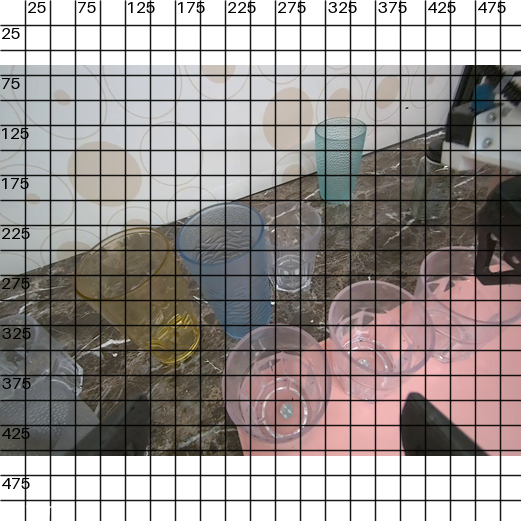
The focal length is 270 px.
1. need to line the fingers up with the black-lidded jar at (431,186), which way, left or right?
right
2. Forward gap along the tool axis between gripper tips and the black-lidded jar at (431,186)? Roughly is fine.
Roughly 33 centimetres.
